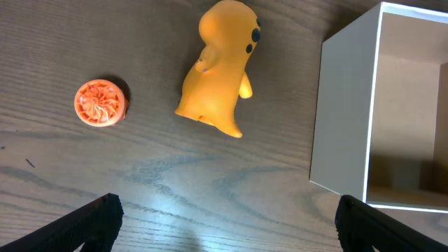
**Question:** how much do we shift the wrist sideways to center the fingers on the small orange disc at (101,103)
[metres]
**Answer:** 0.135 to the left

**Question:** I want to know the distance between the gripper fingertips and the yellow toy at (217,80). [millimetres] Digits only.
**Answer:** 147

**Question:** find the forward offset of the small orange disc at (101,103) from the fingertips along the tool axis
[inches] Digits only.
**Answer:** 6.3

